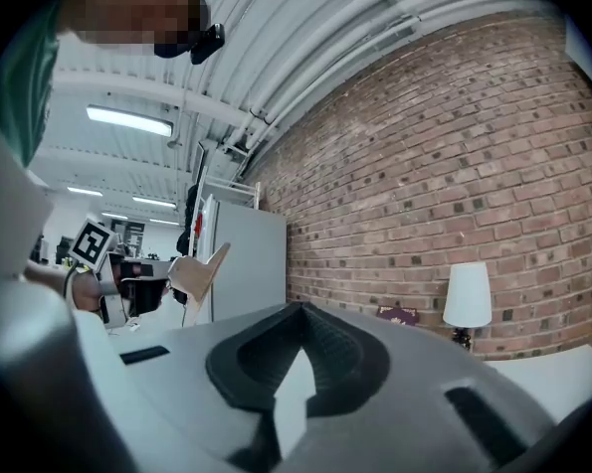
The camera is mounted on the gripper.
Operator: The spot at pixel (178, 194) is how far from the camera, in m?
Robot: 3.436 m or so.
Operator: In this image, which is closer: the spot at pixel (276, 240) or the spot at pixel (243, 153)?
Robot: The spot at pixel (276, 240) is closest.
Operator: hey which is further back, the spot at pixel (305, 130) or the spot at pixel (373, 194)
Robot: The spot at pixel (305, 130) is farther.
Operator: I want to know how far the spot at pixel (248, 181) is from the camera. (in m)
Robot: Its depth is about 2.166 m.
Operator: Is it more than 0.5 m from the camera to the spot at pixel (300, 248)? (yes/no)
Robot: Yes
